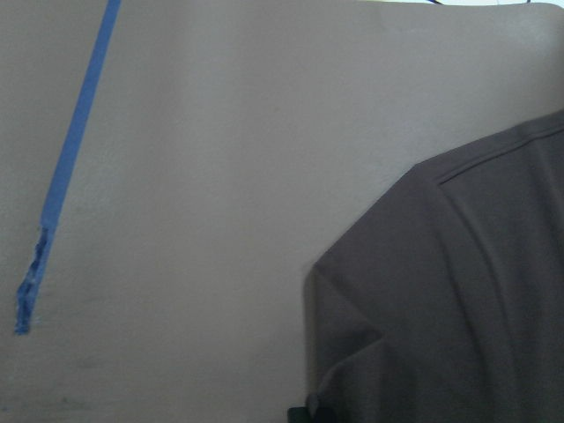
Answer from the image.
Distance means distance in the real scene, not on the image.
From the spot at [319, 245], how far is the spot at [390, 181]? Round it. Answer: Around 6 cm, point to point.
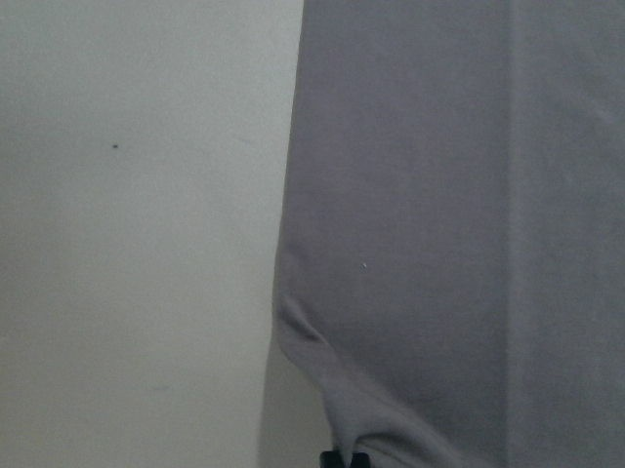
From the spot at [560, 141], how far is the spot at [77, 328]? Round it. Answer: Around 23 cm, point to point.
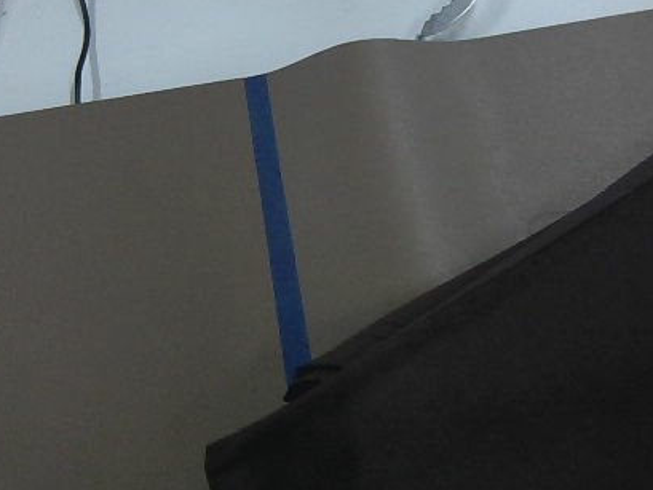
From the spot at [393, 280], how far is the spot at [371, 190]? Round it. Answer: Around 4 cm, point to point.
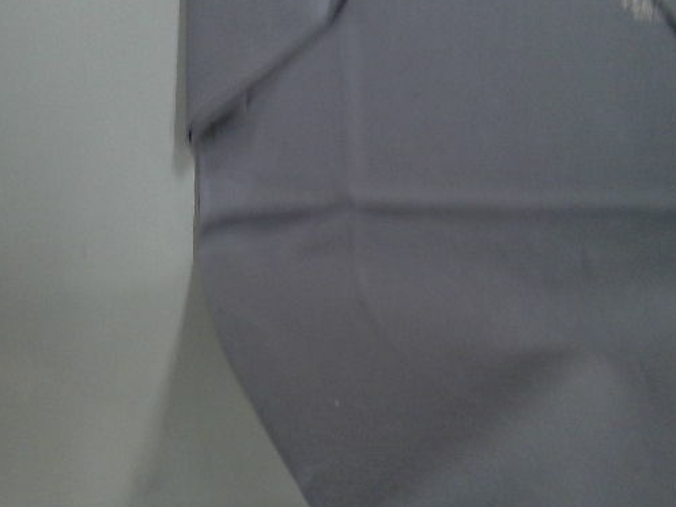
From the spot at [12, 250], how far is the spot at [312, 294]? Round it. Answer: Around 18 cm, point to point.
